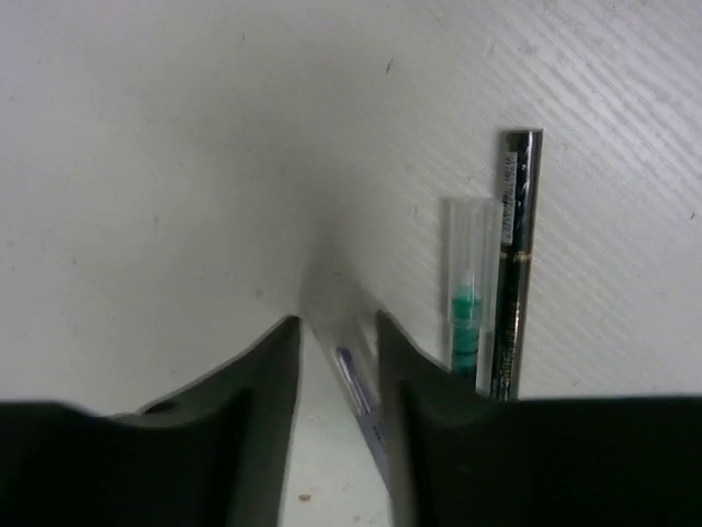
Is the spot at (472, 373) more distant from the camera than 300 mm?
no
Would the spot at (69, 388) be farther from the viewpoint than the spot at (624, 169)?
yes
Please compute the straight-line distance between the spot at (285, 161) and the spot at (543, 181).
77 mm
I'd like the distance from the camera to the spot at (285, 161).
135 mm
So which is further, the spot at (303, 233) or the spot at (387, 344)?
the spot at (303, 233)
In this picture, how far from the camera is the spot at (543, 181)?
125 mm
